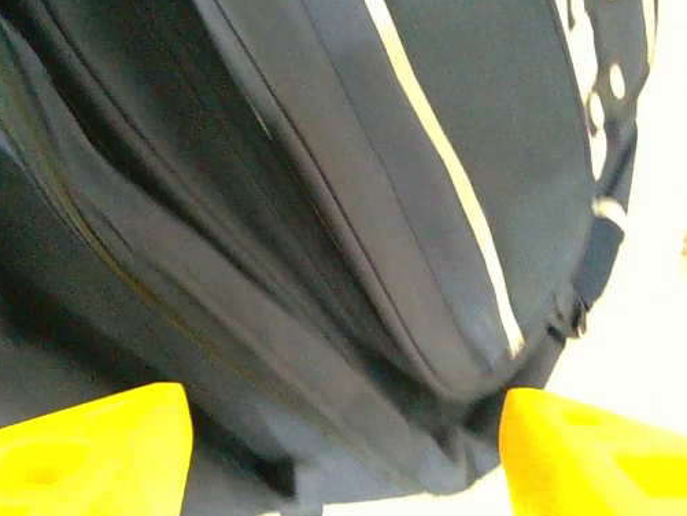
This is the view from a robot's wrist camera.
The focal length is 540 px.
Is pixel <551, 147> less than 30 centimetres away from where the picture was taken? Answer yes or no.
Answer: yes
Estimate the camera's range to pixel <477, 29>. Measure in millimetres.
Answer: roughly 191 millimetres
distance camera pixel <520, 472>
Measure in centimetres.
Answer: roughly 8.7 centimetres
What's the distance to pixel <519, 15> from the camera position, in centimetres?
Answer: roughly 20.6 centimetres
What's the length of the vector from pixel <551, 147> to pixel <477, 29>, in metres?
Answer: roughly 0.071 metres
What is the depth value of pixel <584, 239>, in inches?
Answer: roughly 10.6 inches
